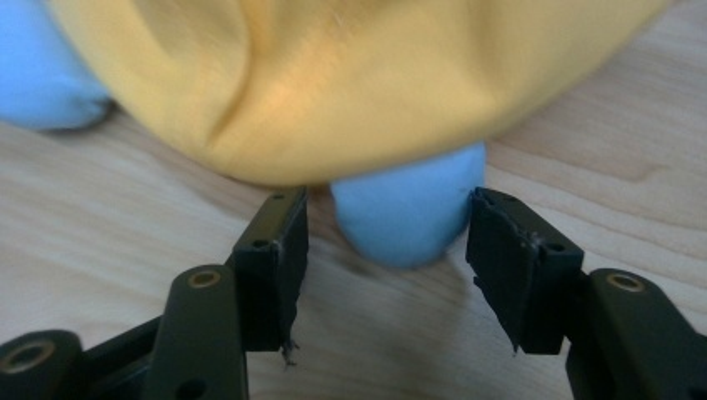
range the yellow cap near column 305, row 90 to the pale blue ear near column 404, row 204: 4 cm.
object width the pale blue ear near column 404, row 204: 4 cm.
